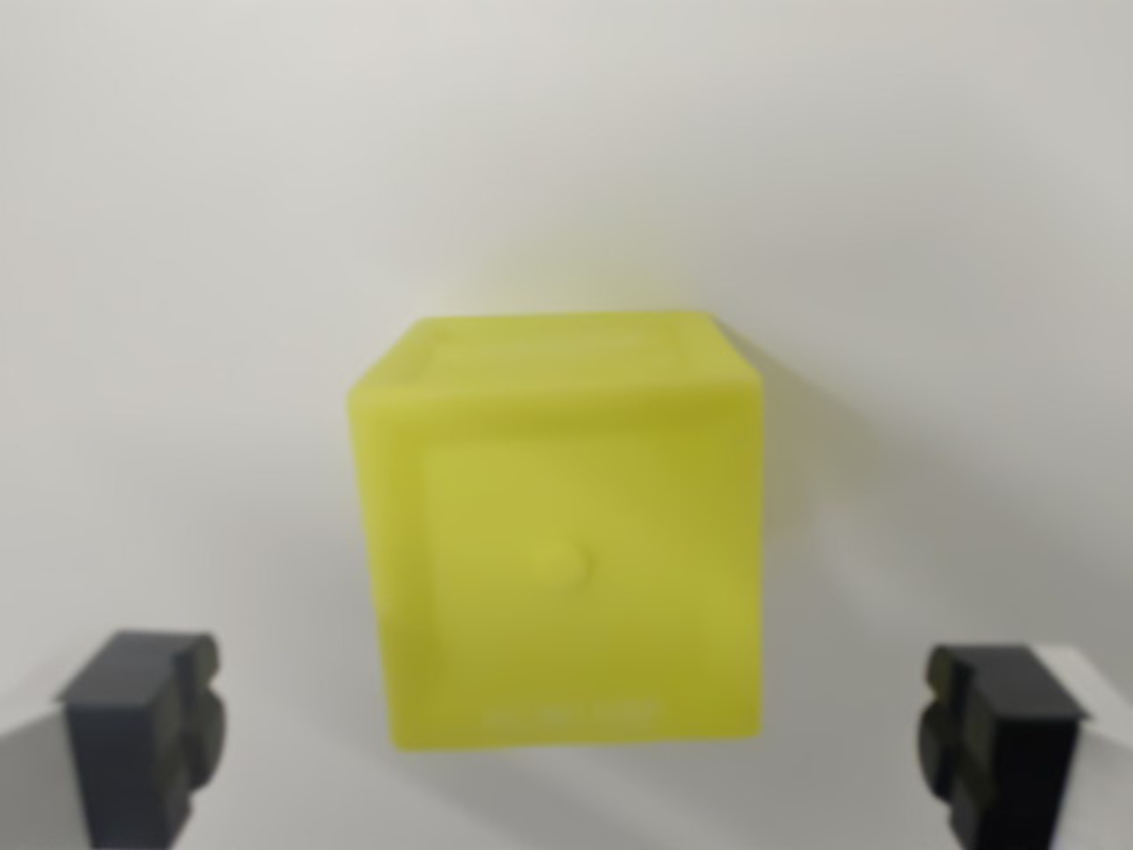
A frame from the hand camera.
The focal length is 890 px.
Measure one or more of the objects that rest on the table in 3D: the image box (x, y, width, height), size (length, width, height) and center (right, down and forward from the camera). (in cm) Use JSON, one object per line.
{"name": "yellow cube", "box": [349, 312, 414, 437], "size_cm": [5.5, 5.3, 5.1], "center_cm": [0.0, 1.2, 14.8]}

